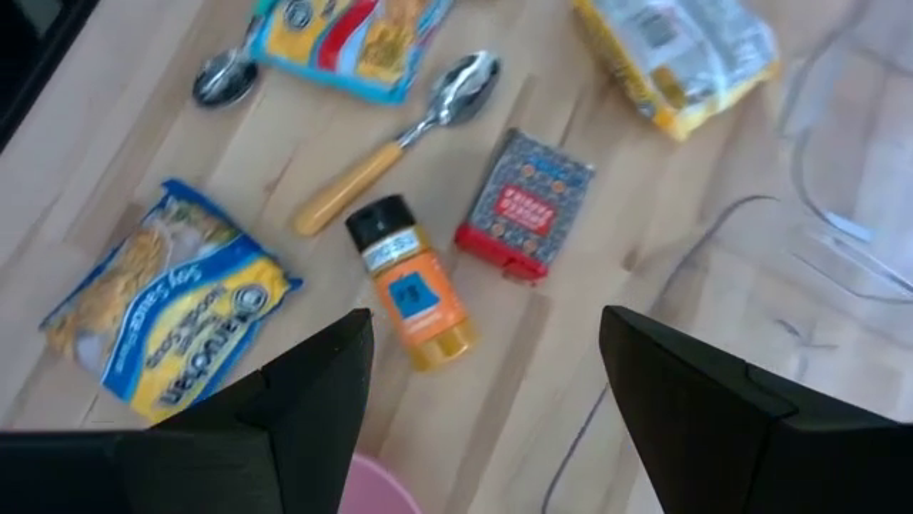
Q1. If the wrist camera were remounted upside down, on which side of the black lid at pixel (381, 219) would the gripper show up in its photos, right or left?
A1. Left

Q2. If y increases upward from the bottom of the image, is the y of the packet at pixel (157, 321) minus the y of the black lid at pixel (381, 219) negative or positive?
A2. Negative

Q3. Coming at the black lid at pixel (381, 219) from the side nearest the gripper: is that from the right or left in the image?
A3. Right

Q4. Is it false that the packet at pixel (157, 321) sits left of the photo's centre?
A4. No

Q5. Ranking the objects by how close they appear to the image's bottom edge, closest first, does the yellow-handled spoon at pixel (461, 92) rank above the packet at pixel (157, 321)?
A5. No

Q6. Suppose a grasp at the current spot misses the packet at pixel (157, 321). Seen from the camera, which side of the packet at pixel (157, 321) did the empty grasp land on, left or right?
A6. Right

